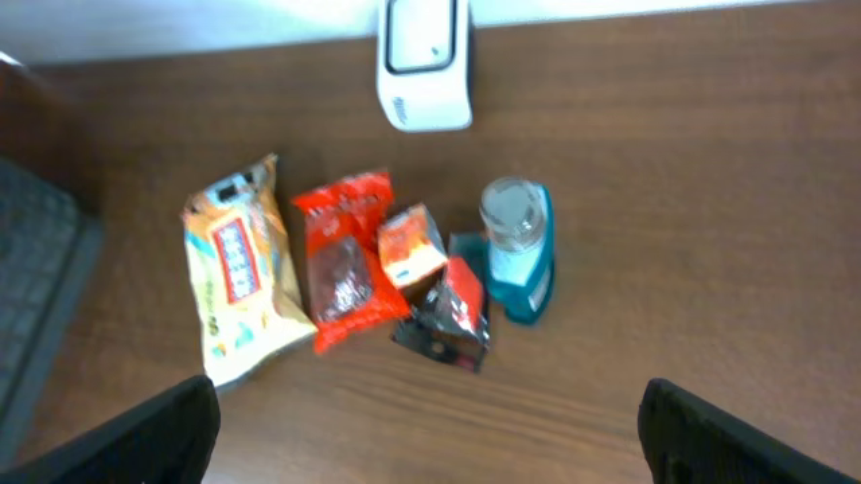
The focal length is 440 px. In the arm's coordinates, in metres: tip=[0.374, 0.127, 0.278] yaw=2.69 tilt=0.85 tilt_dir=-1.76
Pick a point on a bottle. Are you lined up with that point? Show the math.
Bottle: pixel (515, 199)
Going straight down, the gripper lands at: (526, 411)
Offset right in the picture: about 0.016 m, after correcting for the viewing angle (in raw pixels, the point is left of the landing spot)
Offset up in the picture: about 0.101 m
Picture right, in the arm's axes = (cos(yaw), sin(yaw)) = (cos(2.69), sin(2.69)) = (-0.900, 0.436)
Picture up, in the arm's axes = (-sin(yaw), cos(yaw)) = (-0.436, -0.900)
Move = offset right * picture right + offset up * picture up = 0.016 * (-0.900, 0.436) + 0.101 * (-0.436, -0.900) = (-0.058, -0.084) m
Goal = tip + move = (0.374, 0.127) + (-0.058, -0.084) = (0.316, 0.043) m
Length of the move = sqrt((-0.058)^2 + (-0.084)^2) = 0.102 m
Lined up (within 0.02 m)? 0.102 >= 0.02, so no
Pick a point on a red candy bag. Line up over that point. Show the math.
Red candy bag: pixel (357, 301)
Going straight down, the gripper lands at: (526, 411)
Offset right in the picture: about -0.134 m
Offset up in the picture: about 0.088 m
Picture right, in the arm's axes = (cos(yaw), sin(yaw)) = (cos(2.69), sin(2.69)) = (-0.900, 0.436)
Picture up, in the arm's axes = (-sin(yaw), cos(yaw)) = (-0.436, -0.900)
Move = offset right * picture right + offset up * picture up = -0.134 * (-0.900, 0.436) + 0.088 * (-0.436, -0.900) = (0.082, -0.138) m
Goal = tip + move = (0.374, 0.127) + (0.082, -0.138) = (0.456, -0.011) m
Length of the move = sqrt(0.082^2 + (-0.138)^2) = 0.161 m
Lined up before the move (within 0.02 m)? 0.161 >= 0.02, so no
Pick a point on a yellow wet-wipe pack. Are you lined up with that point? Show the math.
Yellow wet-wipe pack: pixel (256, 321)
Going straight down, the gripper lands at: (526, 411)
Offset right in the picture: about -0.247 m
Offset up in the picture: about 0.078 m
Picture right, in the arm's axes = (cos(yaw), sin(yaw)) = (cos(2.69), sin(2.69)) = (-0.900, 0.436)
Picture up, in the arm's axes = (-sin(yaw), cos(yaw)) = (-0.436, -0.900)
Move = offset right * picture right + offset up * picture up = -0.247 * (-0.900, 0.436) + 0.078 * (-0.436, -0.900) = (0.188, -0.178) m
Goal = tip + move = (0.374, 0.127) + (0.188, -0.178) = (0.562, -0.051) m
Length of the move = sqrt(0.188^2 + (-0.178)^2) = 0.259 m
Lined up (within 0.02 m)? 0.259 >= 0.02, so no
